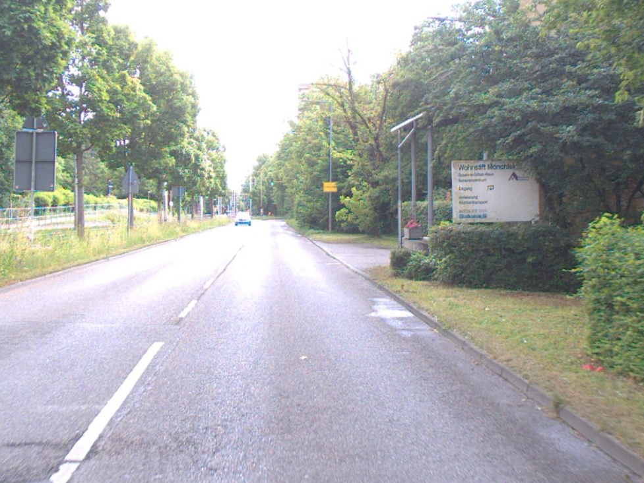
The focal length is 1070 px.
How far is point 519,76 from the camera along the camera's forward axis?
21497 mm

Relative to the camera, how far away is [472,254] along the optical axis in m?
20.4

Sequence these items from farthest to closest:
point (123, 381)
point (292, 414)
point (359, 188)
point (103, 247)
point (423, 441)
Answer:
point (359, 188)
point (103, 247)
point (123, 381)
point (292, 414)
point (423, 441)

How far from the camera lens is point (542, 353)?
1093 centimetres

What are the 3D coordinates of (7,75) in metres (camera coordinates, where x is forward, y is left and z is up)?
(24.09, 7.20, 3.62)

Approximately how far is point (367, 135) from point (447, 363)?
45315mm

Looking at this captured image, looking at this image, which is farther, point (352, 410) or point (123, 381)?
point (123, 381)

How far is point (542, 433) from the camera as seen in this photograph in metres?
7.69

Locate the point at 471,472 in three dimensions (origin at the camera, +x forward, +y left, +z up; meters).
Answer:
(6.57, -0.91, -1.34)

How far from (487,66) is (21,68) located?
10968 millimetres

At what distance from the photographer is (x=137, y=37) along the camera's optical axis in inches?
1862

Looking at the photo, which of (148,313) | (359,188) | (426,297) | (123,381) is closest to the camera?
(123,381)

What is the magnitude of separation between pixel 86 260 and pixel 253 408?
22177 mm

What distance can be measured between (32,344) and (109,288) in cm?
890

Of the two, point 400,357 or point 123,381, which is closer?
point 123,381

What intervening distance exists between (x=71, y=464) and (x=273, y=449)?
4.39 ft

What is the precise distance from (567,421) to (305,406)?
6.69 feet

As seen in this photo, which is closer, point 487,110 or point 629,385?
point 629,385

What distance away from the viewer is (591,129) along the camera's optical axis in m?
19.1

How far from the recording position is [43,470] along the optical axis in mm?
6407

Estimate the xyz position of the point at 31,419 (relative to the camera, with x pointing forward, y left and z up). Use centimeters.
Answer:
(790, 216, -127)

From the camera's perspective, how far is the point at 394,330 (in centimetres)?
1434

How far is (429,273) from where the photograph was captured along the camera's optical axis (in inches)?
928
